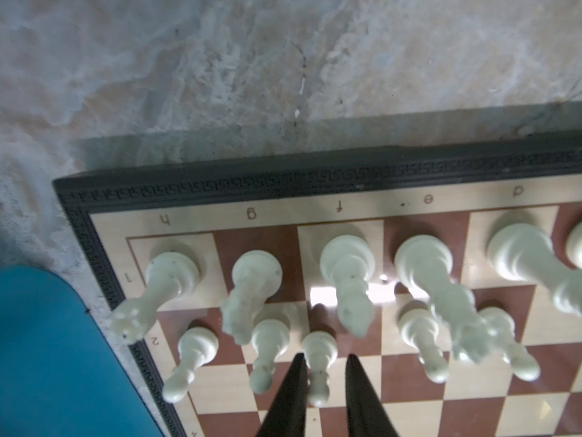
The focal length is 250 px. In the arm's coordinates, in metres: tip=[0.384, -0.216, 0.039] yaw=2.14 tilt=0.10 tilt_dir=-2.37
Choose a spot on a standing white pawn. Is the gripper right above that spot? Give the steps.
Standing white pawn: pixel (319, 359)
Going straight down, the gripper lands at: (322, 366)
Gap right in the image ≈ -0.001 m
Gap up in the image ≈ 0.000 m
Image right, in the arm's axes = (cos(yaw), sin(yaw)) = (cos(2.14), sin(2.14)) = (-0.539, 0.842)
Image up, in the arm's axes = (-sin(yaw), cos(yaw)) = (-0.842, -0.539)
Move = gap right × image right + gap up × image up = -0.001 × (-0.539, 0.842) + 0.000 × (-0.842, -0.539) = (0.001, -0.001) m
Goal = tip + move = (0.384, -0.216) + (0.001, -0.001) = (0.385, -0.217) m
Distance to move = √(0.001² + (-0.001)²) = 0.001 m
Lined up (within 0.02 m)? 0.001 < 0.02, so yes
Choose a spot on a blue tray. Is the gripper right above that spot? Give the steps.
Blue tray: pixel (37, 341)
Going straight down, the gripper lands at: (322, 366)
Gap right in the image ≈ -0.117 m
Gap up in the image ≈ 0.005 m
Image right, in the arm's axes = (cos(yaw), sin(yaw)) = (cos(2.14), sin(2.14)) = (-0.539, 0.842)
Image up, in the arm's axes = (-sin(yaw), cos(yaw)) = (-0.842, -0.539)
Move = gap right × image right + gap up × image up = -0.117 × (-0.539, 0.842) + 0.005 × (-0.842, -0.539) = (0.059, -0.101) m
Goal = tip + move = (0.384, -0.216) + (0.059, -0.101) = (0.443, -0.317) m
Distance to move = √(0.059² + (-0.101)²) = 0.117 m
Lined up (within 0.02 m)? 0.117 ≥ 0.02, so no
